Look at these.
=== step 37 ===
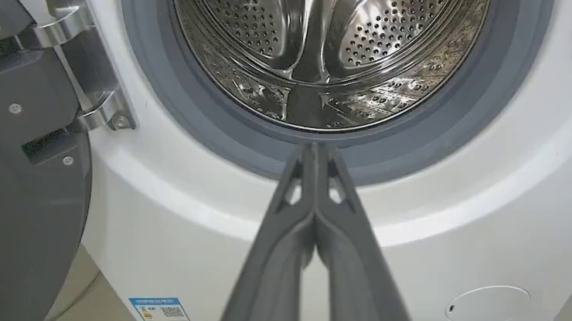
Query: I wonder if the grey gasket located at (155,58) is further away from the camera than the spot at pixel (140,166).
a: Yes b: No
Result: b
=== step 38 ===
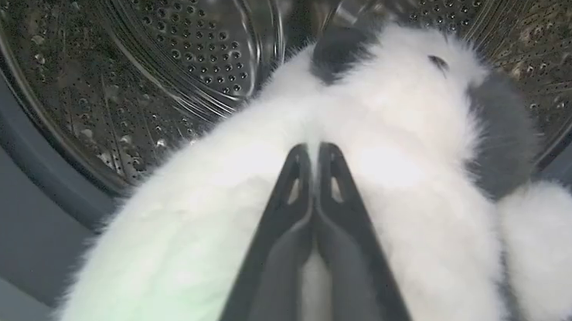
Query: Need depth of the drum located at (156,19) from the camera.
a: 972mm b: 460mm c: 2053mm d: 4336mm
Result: b
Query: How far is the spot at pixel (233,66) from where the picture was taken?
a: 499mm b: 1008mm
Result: a
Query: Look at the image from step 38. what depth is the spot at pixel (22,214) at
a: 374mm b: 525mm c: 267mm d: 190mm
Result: d
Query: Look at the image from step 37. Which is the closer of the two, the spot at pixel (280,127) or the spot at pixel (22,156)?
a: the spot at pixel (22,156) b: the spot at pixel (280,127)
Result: a
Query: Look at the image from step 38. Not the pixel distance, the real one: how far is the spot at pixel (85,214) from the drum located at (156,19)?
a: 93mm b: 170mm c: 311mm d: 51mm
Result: c
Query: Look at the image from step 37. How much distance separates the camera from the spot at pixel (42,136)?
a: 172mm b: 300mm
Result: b
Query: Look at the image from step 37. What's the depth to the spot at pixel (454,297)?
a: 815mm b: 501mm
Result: b
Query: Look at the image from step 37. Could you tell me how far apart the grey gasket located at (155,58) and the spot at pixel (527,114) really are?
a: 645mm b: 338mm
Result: b
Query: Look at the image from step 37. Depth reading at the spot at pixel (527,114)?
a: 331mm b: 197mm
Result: a
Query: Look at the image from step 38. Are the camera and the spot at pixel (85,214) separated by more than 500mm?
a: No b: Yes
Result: a
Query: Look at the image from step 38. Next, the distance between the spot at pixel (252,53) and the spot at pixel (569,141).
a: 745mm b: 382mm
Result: b
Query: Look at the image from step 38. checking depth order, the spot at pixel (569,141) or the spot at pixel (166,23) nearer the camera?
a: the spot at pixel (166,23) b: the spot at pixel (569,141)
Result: b
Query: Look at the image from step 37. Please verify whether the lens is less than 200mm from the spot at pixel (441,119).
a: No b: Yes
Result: a
